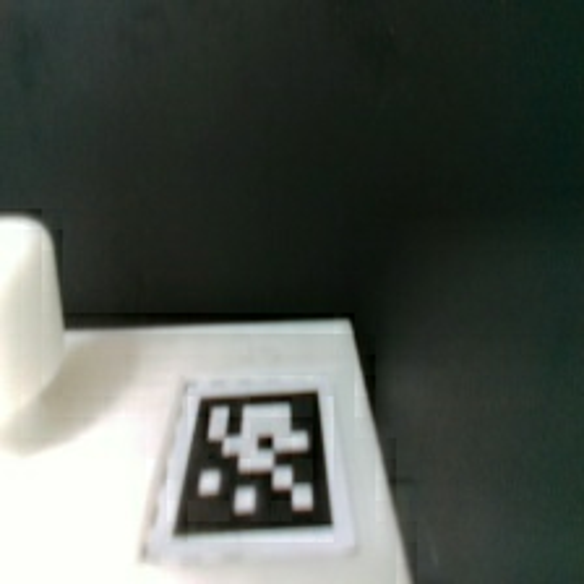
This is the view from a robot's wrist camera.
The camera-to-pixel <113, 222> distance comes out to 0.09m.
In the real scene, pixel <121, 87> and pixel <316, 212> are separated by 0.04m, point to point.
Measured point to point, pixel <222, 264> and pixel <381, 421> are 0.04m apart.
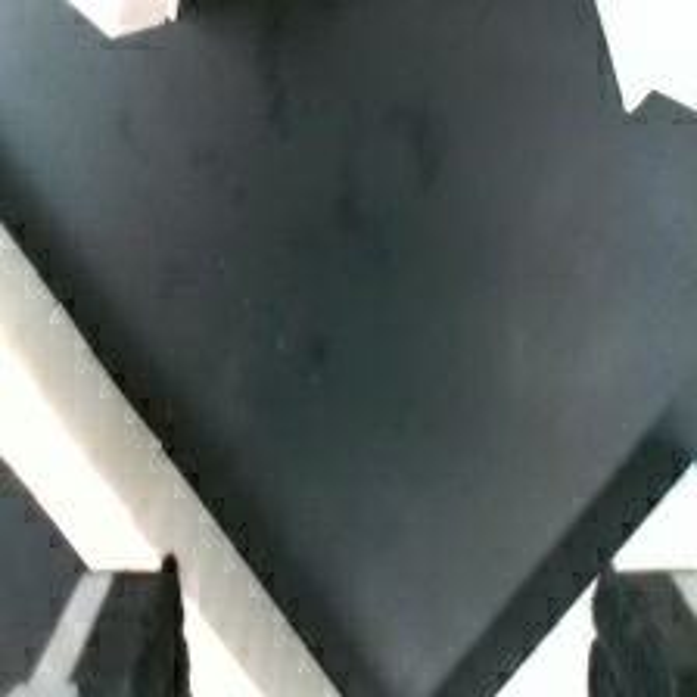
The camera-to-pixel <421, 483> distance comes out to 0.20m.
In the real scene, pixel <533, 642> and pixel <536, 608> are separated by 0.01m, point to point.
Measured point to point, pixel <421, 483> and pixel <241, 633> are 0.08m apart.
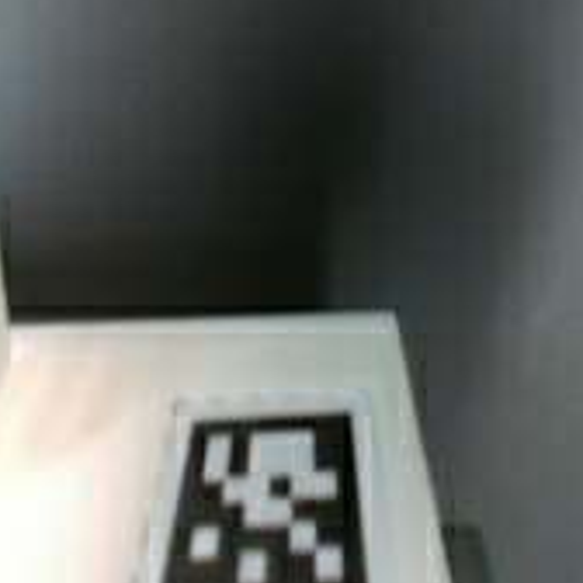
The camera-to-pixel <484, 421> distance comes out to 0.11m.
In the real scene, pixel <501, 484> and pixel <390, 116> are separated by 0.05m, point to point.
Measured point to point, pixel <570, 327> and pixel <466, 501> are 0.03m apart.
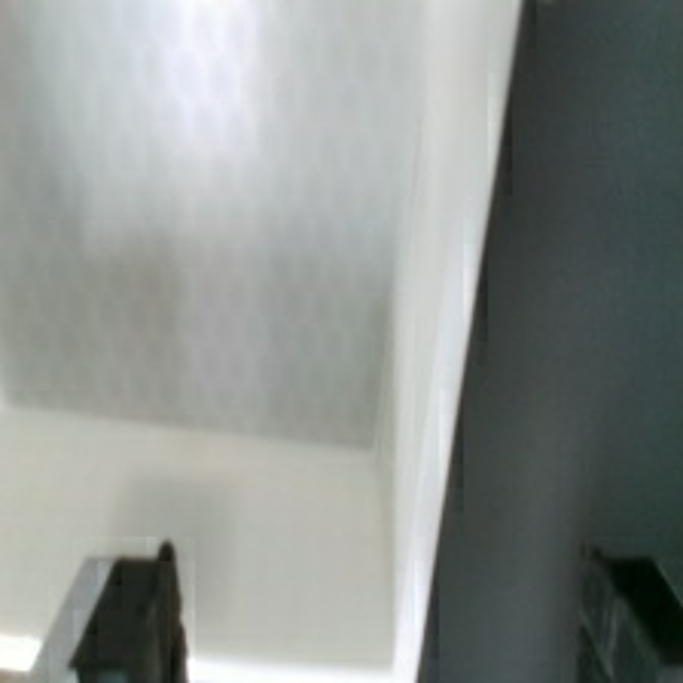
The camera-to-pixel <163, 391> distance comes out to 0.12m.
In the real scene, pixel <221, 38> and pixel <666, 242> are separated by 0.11m, point to point.
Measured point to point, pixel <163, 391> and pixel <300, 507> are 0.04m apart.
